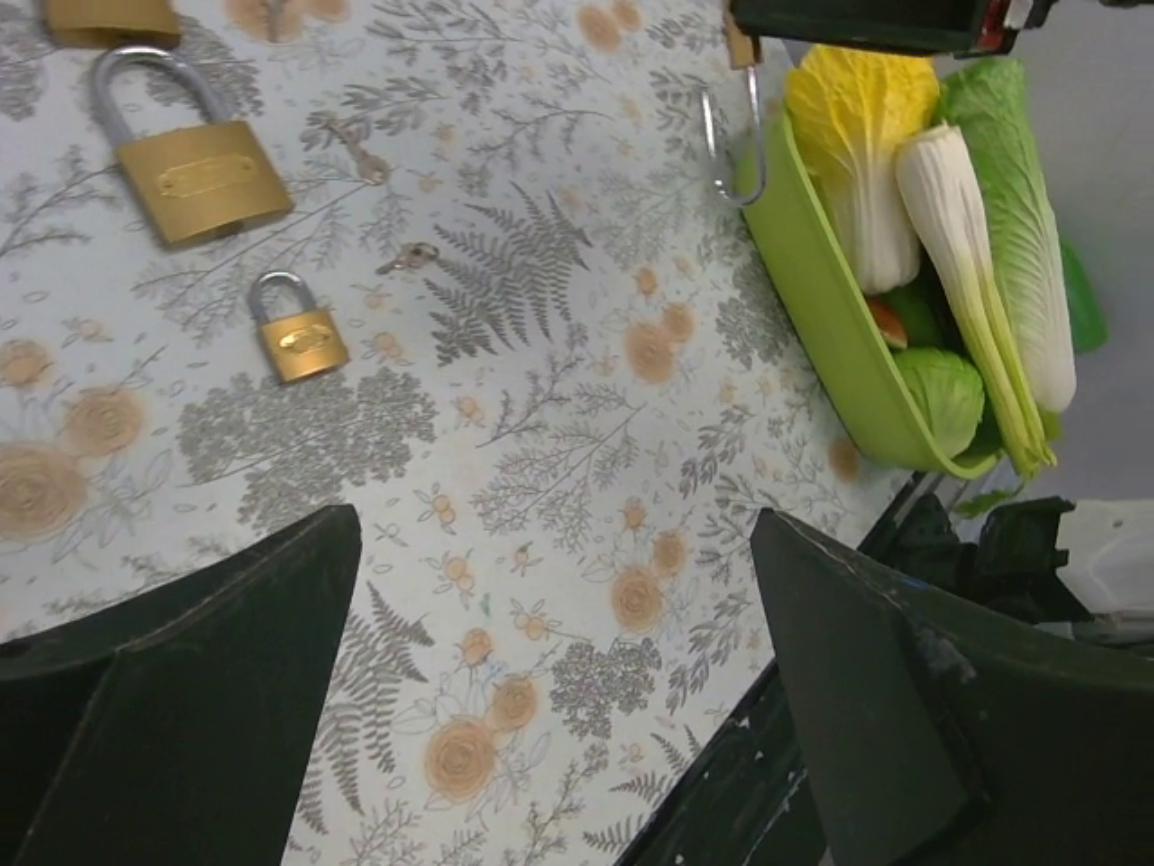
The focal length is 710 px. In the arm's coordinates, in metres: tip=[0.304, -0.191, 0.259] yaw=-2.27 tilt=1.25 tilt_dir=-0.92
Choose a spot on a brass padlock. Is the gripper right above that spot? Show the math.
Brass padlock: at (91, 27)
Where the gripper would land: (282, 600)
Error right in the image ≈ -0.126 m
Error up in the image ≈ 0.256 m
Image right, in the arm's axes = (cos(yaw), sin(yaw)) = (cos(-2.27), sin(-2.27)) = (-0.644, -0.765)
Image up, in the arm's axes = (-sin(yaw), cos(yaw)) = (0.765, -0.644)
Move = error right · image right + error up · image up = -0.126 · (-0.644, -0.765) + 0.256 · (0.765, -0.644) = (0.277, -0.068) m
New position = tip + move = (0.304, -0.191) + (0.277, -0.068) = (0.581, -0.259) m
Length of the move = √(0.277² + (-0.068)²) = 0.285 m
Lined up (within 0.02 m)? 0.285 ≥ 0.02, so no
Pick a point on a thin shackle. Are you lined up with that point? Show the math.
Thin shackle: at (127, 55)
Where the gripper would land: (282, 600)
Error right in the image ≈ -0.111 m
Error up in the image ≈ 0.254 m
Image right, in the arm's axes = (cos(yaw), sin(yaw)) = (cos(-2.27), sin(-2.27)) = (-0.644, -0.765)
Image up, in the arm's axes = (-sin(yaw), cos(yaw)) = (0.765, -0.644)
Move = error right · image right + error up · image up = -0.111 · (-0.644, -0.765) + 0.254 · (0.765, -0.644) = (0.266, -0.079) m
New position = tip + move = (0.304, -0.191) + (0.266, -0.079) = (0.570, -0.270) m
Length of the move = √(0.266² + (-0.079)²) = 0.277 m
Lined up (within 0.02 m)? 0.277 ≥ 0.02, so no
